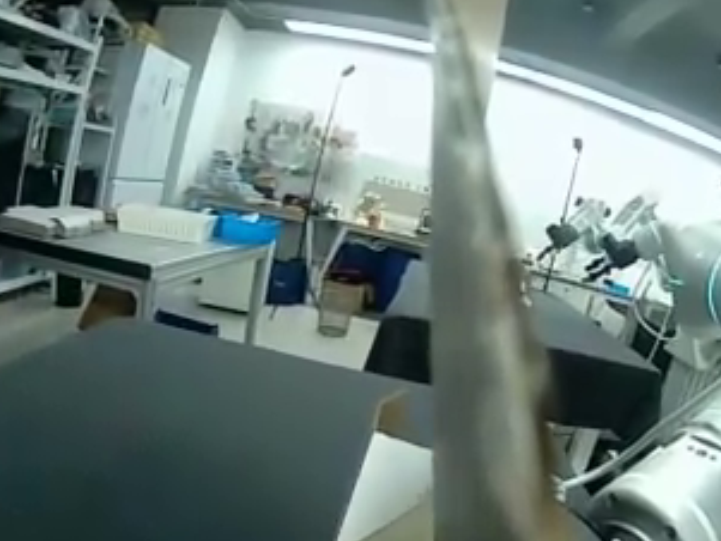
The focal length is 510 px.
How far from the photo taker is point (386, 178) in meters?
4.706

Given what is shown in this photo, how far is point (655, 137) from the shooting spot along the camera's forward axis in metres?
4.406

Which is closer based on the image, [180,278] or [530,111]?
[180,278]

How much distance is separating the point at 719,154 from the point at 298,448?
5.633 m

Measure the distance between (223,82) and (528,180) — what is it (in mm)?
3070

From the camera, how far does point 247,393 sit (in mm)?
589

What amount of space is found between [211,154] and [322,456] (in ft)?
15.307

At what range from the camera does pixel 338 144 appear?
472.9 centimetres

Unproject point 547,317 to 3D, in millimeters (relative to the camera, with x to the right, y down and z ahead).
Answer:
(593, 144, 1522)

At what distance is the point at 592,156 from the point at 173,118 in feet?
12.797

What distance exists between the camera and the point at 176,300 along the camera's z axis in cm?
356.4

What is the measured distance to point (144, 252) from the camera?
136.2 cm

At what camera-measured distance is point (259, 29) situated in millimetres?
4665

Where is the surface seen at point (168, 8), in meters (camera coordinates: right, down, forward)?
(-1.869, -2.451, 4.008)

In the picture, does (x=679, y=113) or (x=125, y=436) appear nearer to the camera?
(x=125, y=436)

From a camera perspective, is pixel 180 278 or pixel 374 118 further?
pixel 374 118

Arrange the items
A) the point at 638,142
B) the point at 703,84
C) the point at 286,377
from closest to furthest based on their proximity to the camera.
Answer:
the point at 286,377 → the point at 703,84 → the point at 638,142

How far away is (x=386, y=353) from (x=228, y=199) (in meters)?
3.639

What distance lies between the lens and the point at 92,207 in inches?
134.05

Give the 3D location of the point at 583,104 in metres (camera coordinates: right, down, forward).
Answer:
(2.129, -1.720, 4.473)

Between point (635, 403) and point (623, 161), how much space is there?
410.0 cm

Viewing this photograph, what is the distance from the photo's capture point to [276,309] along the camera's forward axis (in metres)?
3.971

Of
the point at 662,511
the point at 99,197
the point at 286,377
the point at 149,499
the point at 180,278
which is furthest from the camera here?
the point at 99,197
